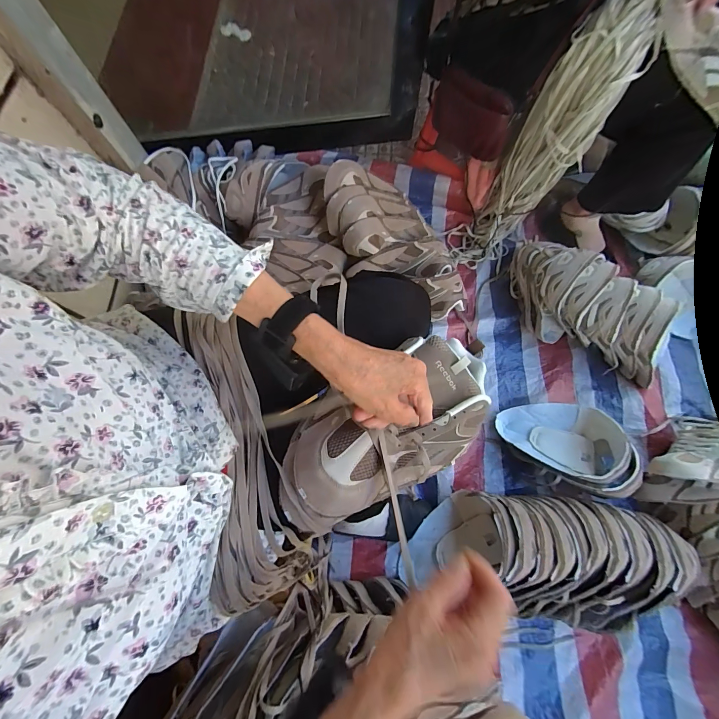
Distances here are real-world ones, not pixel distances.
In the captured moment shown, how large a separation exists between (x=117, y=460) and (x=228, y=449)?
0.12m

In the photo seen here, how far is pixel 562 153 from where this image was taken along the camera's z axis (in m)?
0.70

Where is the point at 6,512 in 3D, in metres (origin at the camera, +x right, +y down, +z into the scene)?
(-0.167, 0.072, 0.156)

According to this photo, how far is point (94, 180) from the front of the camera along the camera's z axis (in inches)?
9.36

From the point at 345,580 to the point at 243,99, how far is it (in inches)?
55.92

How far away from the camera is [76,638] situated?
0.18 meters

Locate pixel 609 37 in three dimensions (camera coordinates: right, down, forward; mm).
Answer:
(416, -537, 551)

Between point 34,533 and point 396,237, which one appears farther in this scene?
point 396,237

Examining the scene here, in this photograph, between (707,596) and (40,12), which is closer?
(40,12)

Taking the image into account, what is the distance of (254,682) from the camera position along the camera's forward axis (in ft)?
1.53

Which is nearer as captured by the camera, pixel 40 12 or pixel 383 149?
pixel 40 12

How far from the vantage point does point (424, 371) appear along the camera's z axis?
0.32 meters

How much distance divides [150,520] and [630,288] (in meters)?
0.95

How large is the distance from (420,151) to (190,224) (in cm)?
95.2

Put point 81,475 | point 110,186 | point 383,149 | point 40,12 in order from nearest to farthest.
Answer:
1. point 81,475
2. point 110,186
3. point 40,12
4. point 383,149

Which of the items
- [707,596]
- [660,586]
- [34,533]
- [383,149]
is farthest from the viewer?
[383,149]

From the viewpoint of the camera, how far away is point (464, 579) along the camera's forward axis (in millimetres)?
289

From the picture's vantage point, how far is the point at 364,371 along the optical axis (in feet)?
0.94

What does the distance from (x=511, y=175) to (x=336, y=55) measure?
986mm

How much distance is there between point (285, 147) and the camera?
0.94 meters

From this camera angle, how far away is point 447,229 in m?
1.02

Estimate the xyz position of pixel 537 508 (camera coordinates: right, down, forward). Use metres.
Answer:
(0.358, 0.298, 0.664)

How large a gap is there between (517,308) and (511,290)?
6.0cm
